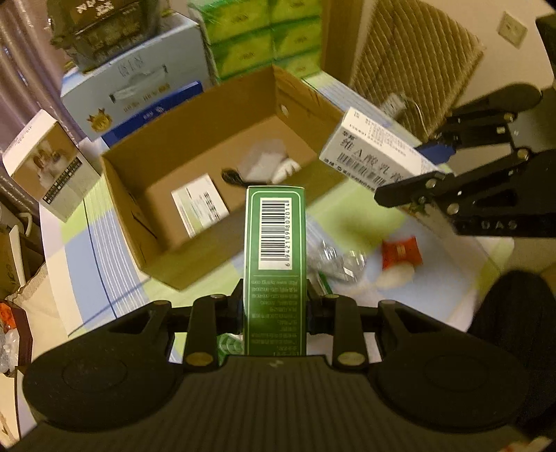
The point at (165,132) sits 393 mm from the camera.
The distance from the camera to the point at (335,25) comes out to 788 mm.
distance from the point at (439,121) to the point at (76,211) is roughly 1156 mm
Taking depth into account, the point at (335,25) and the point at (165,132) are 856 mm apart.
